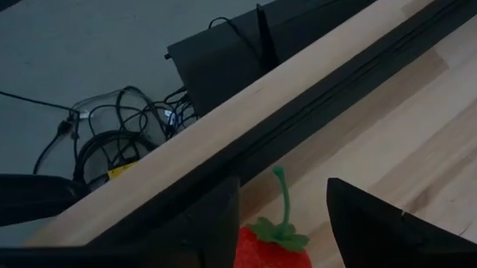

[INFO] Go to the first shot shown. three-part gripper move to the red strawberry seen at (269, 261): Left: 0.005 m / down: 0.039 m / forward: 0.005 m
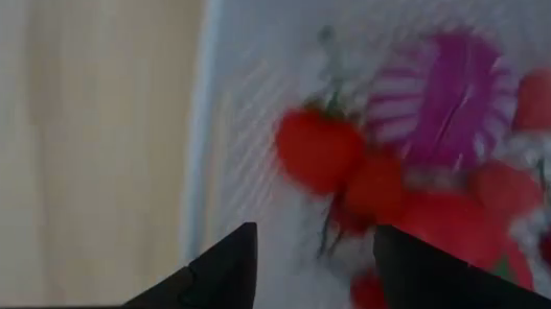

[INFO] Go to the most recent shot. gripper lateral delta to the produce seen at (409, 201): Right: 0.039 m
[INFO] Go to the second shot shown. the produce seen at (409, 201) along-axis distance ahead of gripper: 0.028 m
